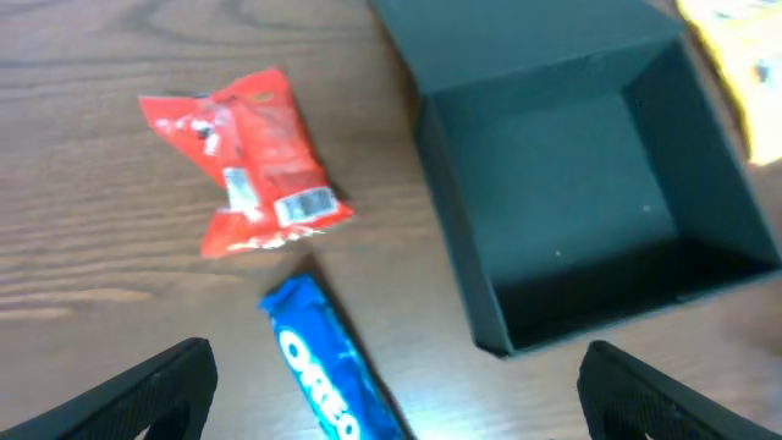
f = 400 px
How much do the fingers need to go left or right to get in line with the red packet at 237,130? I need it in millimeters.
118 to the left

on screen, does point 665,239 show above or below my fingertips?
above

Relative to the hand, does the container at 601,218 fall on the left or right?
right

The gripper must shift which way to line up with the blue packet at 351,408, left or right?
left

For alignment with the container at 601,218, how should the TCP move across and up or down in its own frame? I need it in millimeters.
176 to the right, 74 down

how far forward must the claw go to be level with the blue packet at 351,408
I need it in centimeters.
11.2

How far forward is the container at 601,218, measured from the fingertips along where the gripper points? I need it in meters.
0.233

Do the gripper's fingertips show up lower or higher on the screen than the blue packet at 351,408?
higher

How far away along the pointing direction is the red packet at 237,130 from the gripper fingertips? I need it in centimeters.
22.5

